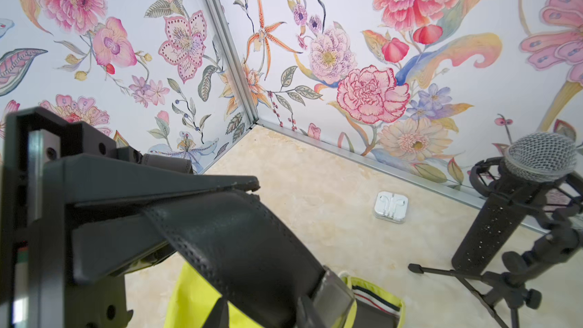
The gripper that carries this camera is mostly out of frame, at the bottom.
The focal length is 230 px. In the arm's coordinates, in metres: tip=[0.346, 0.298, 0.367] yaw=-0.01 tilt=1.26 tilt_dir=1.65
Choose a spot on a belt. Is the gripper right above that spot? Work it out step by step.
Belt: pixel (243, 255)
Spot straight below the gripper: (263, 312)
Error right in the image: about -0.001 m
Error up in the image: about 0.011 m
Image right, in the arm's axes = (cos(yaw), sin(yaw)) = (cos(-0.01), sin(-0.01)) = (1.000, -0.010)
Image up, in the arm's axes = (-sin(yaw), cos(yaw)) = (0.010, 1.000)
Move = error right * image right + error up * image up = -0.001 * (1.000, -0.010) + 0.011 * (0.010, 1.000) = (-0.001, 0.011) m
Goal = tip + move = (0.346, 0.298) + (-0.001, 0.011) = (0.345, 0.309) m
Distance to move = sqrt((-0.001)^2 + 0.011^2) = 0.011 m
Lined up (within 0.02 m)? 0.011 < 0.02, so yes
